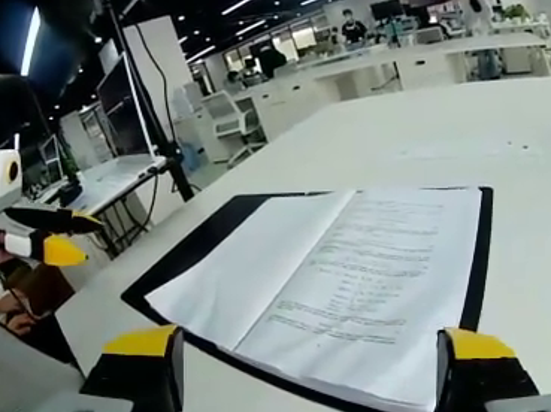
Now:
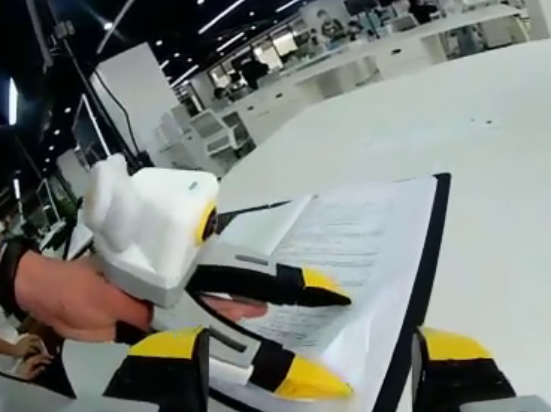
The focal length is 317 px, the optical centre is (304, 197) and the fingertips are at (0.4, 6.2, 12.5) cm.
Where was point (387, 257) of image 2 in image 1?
[441, 255]
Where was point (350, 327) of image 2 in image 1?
[411, 315]
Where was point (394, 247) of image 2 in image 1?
[447, 247]
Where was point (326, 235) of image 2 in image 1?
[377, 228]
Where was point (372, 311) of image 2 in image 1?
[432, 302]
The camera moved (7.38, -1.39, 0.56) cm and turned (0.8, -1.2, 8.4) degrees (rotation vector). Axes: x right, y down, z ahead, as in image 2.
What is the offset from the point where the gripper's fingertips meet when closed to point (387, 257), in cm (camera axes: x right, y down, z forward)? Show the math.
Same point in image 1: (441, 255)
Lens distortion: too large to triangulate
Depth ≈ 28.5 cm
Right of the camera ≈ 7.7 cm
Down from the camera ≈ 5.6 cm
Offset = (right, down, depth) − fingertips = (7.7, 5.6, 28.5) − (0.4, 6.2, 12.5) = (7.3, -0.6, 16.0) cm
Between the fingers? no
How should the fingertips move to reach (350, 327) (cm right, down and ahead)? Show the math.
Same point in image 1: (411, 315)
Lens distortion: too large to triangulate
Depth ≈ 22.9 cm
Right of the camera ≈ 3.5 cm
Down from the camera ≈ 10.1 cm
Offset = (right, down, depth) − fingertips = (3.5, 10.1, 22.9) − (0.4, 6.2, 12.5) = (3.1, 3.9, 10.4) cm
Between the fingers? no
